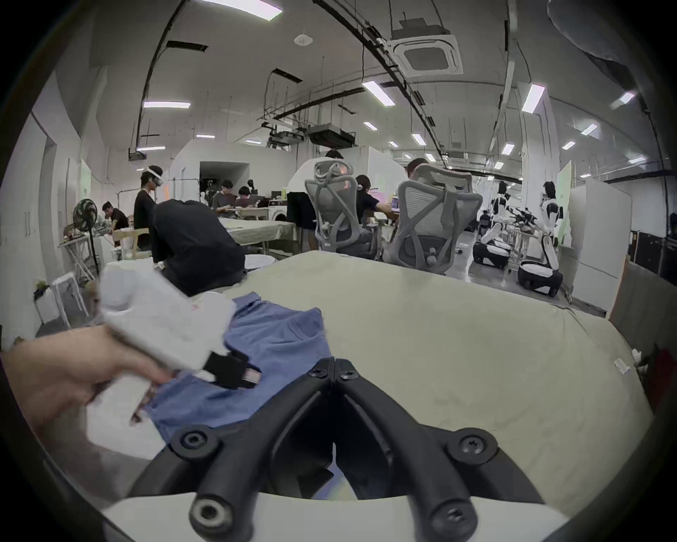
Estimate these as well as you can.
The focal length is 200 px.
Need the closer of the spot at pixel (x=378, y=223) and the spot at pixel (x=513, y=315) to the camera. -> The spot at pixel (x=513, y=315), it seems.
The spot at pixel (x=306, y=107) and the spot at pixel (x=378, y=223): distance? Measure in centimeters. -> About 505cm.
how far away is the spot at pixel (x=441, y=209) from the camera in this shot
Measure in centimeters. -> Depth: 94cm.
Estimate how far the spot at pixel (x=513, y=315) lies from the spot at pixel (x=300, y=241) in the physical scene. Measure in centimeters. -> roughly 209cm
